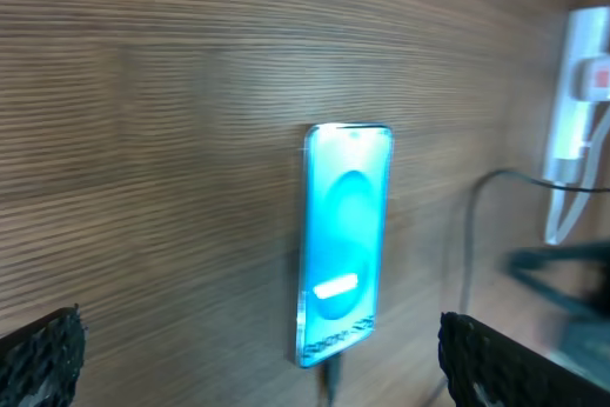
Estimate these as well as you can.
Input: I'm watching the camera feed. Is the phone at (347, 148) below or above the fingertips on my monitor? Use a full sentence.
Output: The phone at (347, 148) appears above the fingertips in the image.
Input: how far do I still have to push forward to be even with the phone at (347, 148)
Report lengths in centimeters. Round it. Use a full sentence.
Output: Along where the gripper points, the separation between its tips and the phone at (347, 148) is 13cm.
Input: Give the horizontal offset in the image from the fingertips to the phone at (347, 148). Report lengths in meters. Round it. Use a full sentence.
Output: The left/right gap between the gripper fingers and the phone at (347, 148) measures 0.04m to the right.
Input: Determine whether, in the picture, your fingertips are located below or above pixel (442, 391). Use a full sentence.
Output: In the picture, the fingertips are above pixel (442, 391).
